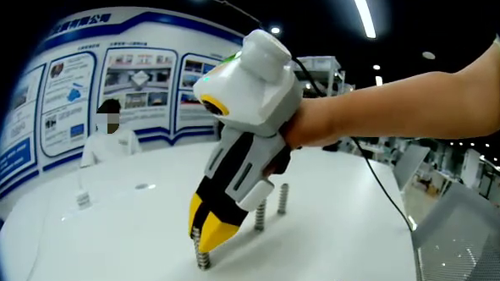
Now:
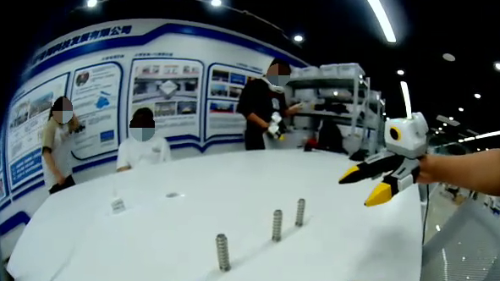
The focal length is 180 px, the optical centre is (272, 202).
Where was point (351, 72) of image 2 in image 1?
[327, 64]
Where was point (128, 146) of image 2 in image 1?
[95, 139]
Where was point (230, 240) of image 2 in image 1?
hidden
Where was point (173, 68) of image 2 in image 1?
[146, 58]
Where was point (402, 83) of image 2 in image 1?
[377, 78]
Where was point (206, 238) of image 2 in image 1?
[178, 231]
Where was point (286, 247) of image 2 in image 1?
[270, 237]
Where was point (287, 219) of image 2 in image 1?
[269, 207]
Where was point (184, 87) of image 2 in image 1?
[156, 78]
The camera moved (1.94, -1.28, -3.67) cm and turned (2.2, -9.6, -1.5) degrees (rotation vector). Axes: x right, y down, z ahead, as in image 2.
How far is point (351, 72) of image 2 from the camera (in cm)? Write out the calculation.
In image 1: (327, 64)
Lens distortion: too large to triangulate
Depth by eye: about 173.1 cm
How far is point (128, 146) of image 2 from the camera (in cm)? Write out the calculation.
In image 1: (95, 139)
Lens distortion: too large to triangulate
Depth by eye: about 106.5 cm
